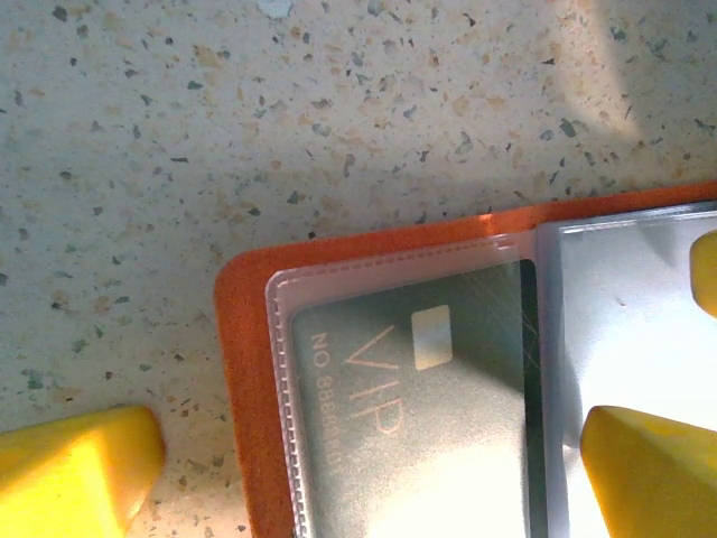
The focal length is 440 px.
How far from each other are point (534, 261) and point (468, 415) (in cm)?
3.3

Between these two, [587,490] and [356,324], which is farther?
[587,490]

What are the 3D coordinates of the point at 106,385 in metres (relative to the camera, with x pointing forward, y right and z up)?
(0.089, -0.052, -0.024)

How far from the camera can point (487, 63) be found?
0.324 feet

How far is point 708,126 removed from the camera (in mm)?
112

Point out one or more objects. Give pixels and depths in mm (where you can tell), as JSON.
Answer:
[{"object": "dark card marked VIP", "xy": [415, 405], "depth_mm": 79}, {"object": "card holder", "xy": [241, 369]}]

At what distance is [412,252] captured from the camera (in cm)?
7.7

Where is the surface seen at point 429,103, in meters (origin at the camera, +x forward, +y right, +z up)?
(0.097, 0.016, 0.037)

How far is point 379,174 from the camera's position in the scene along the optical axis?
96mm

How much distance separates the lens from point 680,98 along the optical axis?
4.32 inches

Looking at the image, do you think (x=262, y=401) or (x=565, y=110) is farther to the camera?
(x=565, y=110)

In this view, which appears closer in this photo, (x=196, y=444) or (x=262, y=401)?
(x=262, y=401)

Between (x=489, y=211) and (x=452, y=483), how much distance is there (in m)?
0.059

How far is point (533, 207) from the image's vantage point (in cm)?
9.5

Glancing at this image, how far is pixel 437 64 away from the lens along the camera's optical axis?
0.317 feet

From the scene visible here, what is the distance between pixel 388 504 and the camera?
0.079m

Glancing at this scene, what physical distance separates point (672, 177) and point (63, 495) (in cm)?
14.8

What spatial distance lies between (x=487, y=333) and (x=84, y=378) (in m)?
0.081
